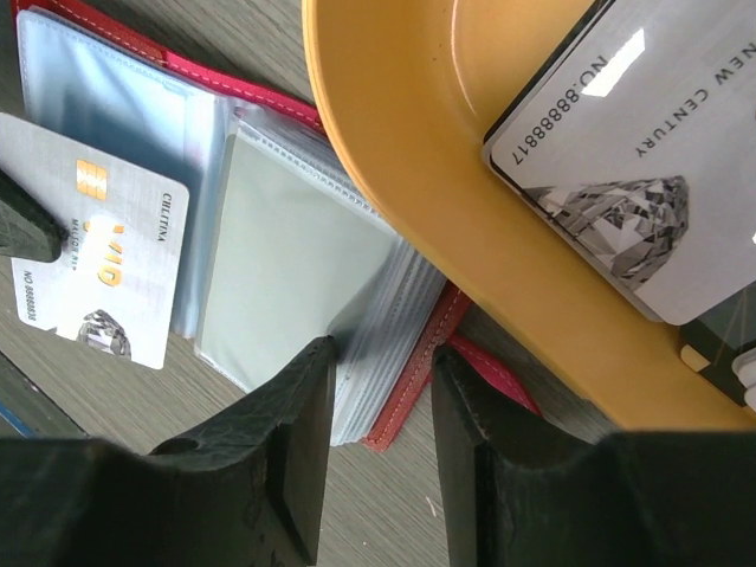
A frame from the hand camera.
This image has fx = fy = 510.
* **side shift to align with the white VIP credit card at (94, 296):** 0.098 m to the left
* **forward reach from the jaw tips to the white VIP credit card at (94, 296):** 0.027 m
